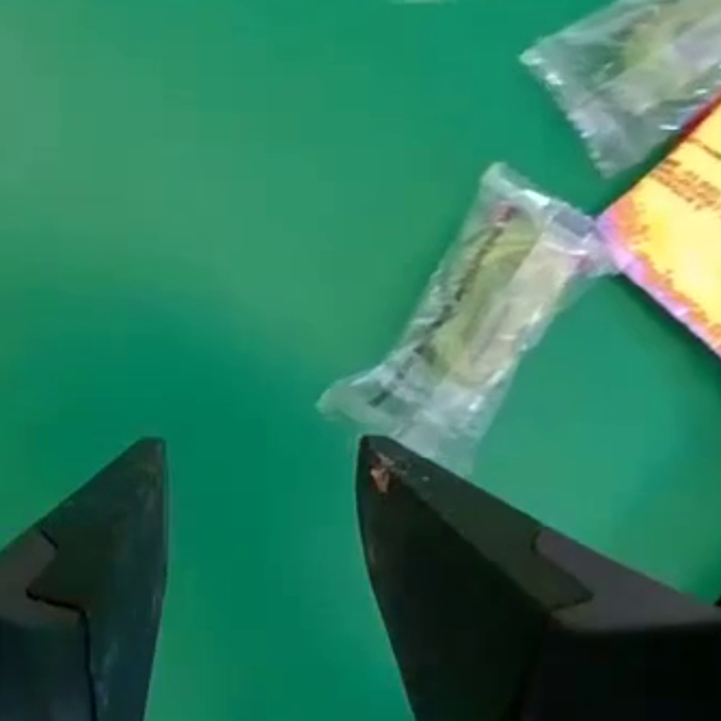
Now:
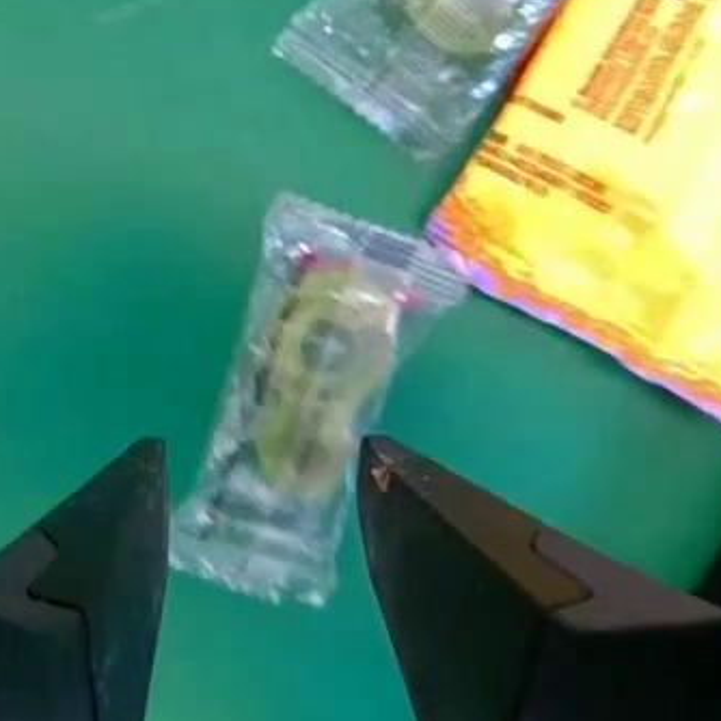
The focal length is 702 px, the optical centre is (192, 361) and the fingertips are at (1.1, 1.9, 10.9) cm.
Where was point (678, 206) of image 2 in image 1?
out of view
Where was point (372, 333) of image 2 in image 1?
[551, 273]
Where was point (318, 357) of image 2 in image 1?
[506, 280]
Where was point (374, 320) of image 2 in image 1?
[554, 263]
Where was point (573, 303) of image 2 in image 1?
[698, 302]
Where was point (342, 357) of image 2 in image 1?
[524, 285]
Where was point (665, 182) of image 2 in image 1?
out of view
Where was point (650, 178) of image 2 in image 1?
out of view
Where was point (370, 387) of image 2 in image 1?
[538, 315]
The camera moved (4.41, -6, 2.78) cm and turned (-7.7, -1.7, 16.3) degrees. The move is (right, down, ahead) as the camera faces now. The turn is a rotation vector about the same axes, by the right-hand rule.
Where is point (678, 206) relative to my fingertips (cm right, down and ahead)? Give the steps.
Same point in image 1: out of view, so can't triangulate
Estimated depth ≈ 12.1 cm
Right of the camera = (x - centre x) × depth / focal length = (678 - 192) × 12.1 / 702 = 8.4 cm
Down from the camera = (y - centre y) × depth / focal length = (206 - 361) × 12.1 / 702 = -2.7 cm
From the fingertips = (right, down, depth) - fingertips = (8.4, -2.7, 12.1) - (1.1, 1.9, 10.9) = (7.3, -4.6, 1.2) cm
Would the fingertips close on that exact spot? no
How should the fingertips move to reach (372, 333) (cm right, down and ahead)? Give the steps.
Same point in image 1: (551, 273)
Lens distortion: small
With the camera's turn undone = (551, 273) rotated by (7.7, 1.7, -16.3) degrees = (536, 67)
Parallax in y = 67 - 333 = -266 px
Pixels from centre = 67 - 361 = -294 px
Depth = (focal length × move down - pixels from centre × move ahead) / parallax = (702 × (-6) - (-294) × 2.78) / (-266) = (-4212 - (-817.32)) / (-266) = -3394.68 / (-266) = 12.8 cm
Right of the camera = (x - centre x) × depth / focal length = (372 - 192) × 12.8 / 702 = 3.3 cm
Down from the camera = (y - centre y) × depth / focal length = (333 - 361) × 12.8 / 702 = -0.5 cm
From the fingertips = (right, down, depth) - fingertips = (3.3, -0.5, 12.8) - (1.1, 1.9, 10.9) = (2.2, -2.4, 1.9) cm
Would the fingertips close on that exact spot? no
